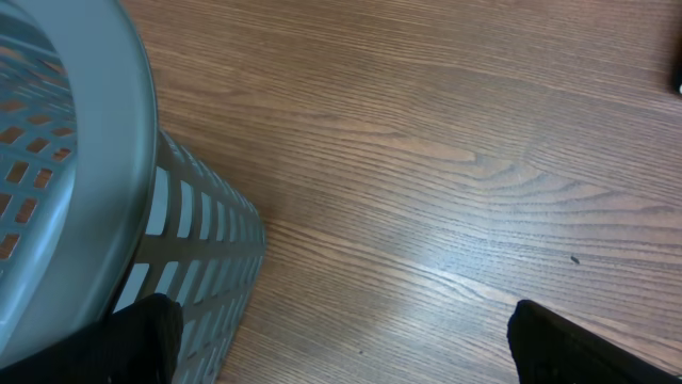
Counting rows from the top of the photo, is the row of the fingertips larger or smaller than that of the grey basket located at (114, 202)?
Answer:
larger
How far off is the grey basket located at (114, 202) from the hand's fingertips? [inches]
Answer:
2.5 in
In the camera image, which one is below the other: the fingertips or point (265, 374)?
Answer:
point (265, 374)
